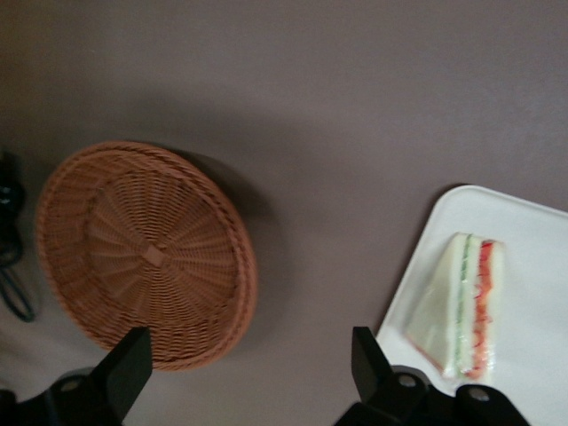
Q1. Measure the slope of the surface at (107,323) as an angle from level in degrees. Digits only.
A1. 57

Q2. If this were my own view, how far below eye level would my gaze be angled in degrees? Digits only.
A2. 69

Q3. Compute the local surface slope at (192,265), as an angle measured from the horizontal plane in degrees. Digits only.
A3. 2

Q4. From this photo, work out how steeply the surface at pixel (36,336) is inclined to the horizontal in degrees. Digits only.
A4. 0

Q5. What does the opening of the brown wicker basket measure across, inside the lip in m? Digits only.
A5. 0.271

